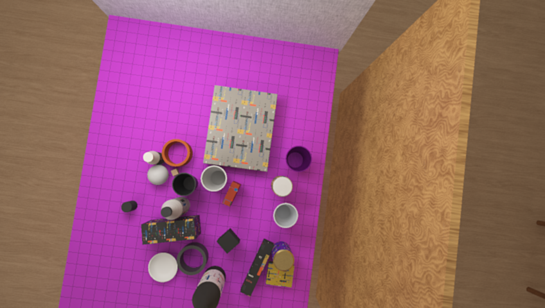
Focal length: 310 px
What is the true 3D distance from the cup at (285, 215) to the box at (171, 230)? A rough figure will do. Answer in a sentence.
The distance separating the cup at (285, 215) and the box at (171, 230) is roughly 380 mm.
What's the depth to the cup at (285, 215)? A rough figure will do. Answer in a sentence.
From the lens, the cup at (285, 215) is about 1066 mm away.
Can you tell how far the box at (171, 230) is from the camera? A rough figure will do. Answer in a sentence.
Seen from the camera, the box at (171, 230) lies at a depth of 959 mm.
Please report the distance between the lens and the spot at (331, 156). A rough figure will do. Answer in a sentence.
The spot at (331, 156) has a depth from the camera of 1717 mm.
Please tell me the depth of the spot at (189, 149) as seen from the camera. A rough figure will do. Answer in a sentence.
The distance from the camera to the spot at (189, 149) is 1020 mm.
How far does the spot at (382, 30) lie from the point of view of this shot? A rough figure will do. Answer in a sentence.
Seen from the camera, the spot at (382, 30) lies at a depth of 1775 mm.
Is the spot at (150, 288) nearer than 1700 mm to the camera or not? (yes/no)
Yes
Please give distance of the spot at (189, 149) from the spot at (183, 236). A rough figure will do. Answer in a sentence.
The direct distance between the spot at (189, 149) and the spot at (183, 236) works out to 280 mm.
